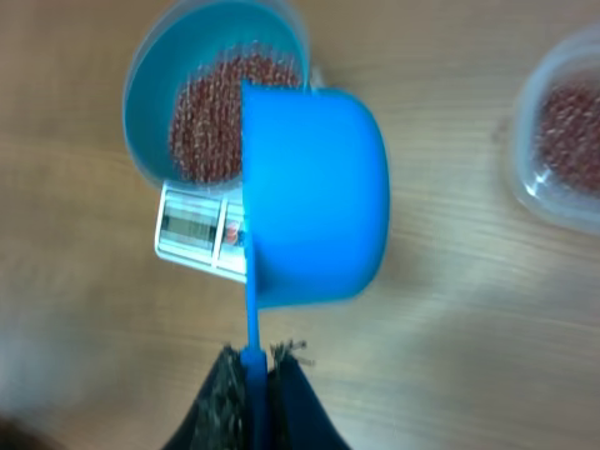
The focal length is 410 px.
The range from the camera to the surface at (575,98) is 29 centimetres.
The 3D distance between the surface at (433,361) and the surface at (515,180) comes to 16 centimetres.
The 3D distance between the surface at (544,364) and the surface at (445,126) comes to 20 centimetres.
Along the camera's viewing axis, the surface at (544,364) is 31 centimetres out.
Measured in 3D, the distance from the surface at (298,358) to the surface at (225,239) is 13 centimetres.
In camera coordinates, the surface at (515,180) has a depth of 33 centimetres.
